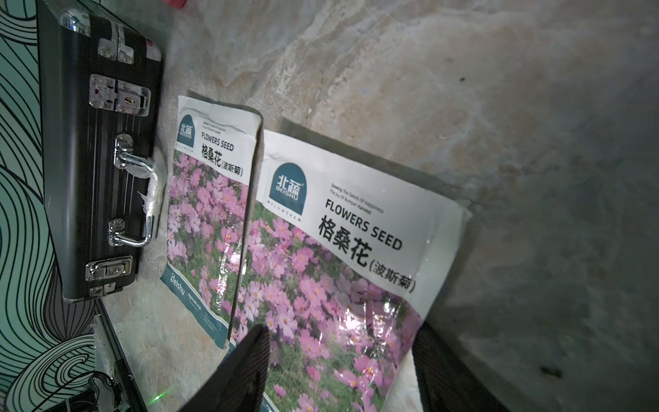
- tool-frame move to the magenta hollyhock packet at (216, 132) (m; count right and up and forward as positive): -0.088, 0.056, 0.108
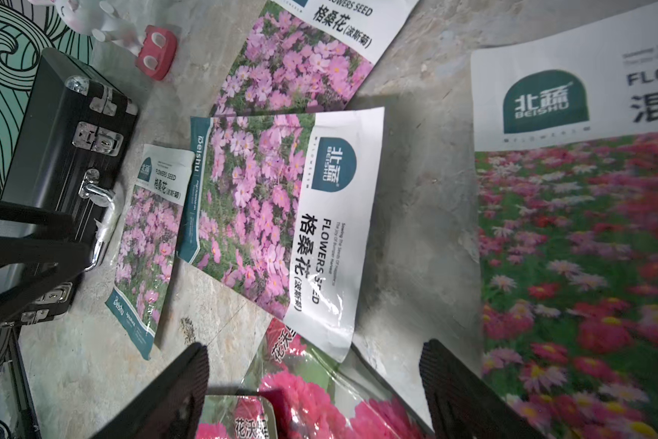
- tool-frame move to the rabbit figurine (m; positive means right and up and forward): -0.222, 0.136, 0.242
